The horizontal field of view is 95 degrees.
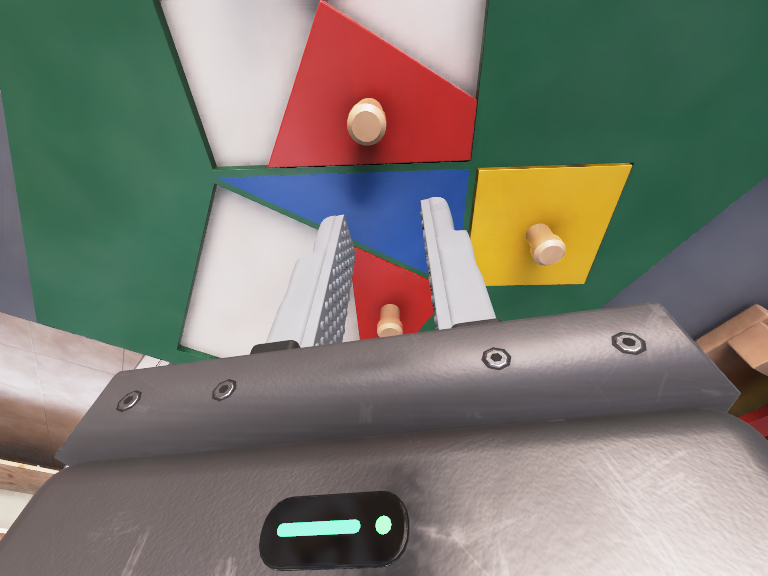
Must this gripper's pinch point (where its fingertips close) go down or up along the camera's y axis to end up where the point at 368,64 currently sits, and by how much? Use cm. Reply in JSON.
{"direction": "up", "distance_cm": 6.1}

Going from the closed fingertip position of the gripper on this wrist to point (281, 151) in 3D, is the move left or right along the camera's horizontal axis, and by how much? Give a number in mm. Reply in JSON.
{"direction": "left", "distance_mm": 47}

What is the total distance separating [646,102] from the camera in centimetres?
14.3

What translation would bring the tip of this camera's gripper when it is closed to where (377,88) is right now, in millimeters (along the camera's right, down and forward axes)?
(-4, -55, -9)

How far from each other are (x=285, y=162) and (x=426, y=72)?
7.2cm

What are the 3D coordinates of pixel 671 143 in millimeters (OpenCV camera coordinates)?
(126, -63, 153)

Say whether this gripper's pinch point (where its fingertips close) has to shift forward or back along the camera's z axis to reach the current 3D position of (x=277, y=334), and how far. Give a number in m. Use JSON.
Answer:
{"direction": "back", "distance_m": 0.056}

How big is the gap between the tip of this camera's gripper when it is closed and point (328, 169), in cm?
4.2

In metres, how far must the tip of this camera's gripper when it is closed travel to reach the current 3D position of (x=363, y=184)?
0.031

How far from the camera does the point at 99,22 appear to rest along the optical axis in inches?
5.14

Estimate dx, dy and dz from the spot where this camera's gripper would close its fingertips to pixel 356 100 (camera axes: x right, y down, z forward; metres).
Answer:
(-0.012, -0.051, -0.006)

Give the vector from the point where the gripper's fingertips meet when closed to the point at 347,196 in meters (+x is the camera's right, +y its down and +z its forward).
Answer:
(-0.019, -0.019, 0.022)

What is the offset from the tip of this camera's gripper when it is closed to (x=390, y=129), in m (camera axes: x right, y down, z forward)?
(0.002, -0.043, 0.001)

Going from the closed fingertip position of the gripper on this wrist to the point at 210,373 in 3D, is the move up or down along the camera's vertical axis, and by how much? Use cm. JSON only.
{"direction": "down", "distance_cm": 4.3}

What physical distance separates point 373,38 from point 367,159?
0.045m

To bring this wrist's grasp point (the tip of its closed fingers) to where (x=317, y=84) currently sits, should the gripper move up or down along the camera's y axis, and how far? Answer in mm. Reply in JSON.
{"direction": "up", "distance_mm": 56}

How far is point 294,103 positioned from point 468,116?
7.3 cm

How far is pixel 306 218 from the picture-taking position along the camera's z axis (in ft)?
0.591

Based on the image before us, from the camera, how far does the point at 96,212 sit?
18.1cm

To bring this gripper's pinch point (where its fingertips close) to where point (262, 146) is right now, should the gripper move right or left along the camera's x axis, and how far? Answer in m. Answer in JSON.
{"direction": "left", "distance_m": 0.058}
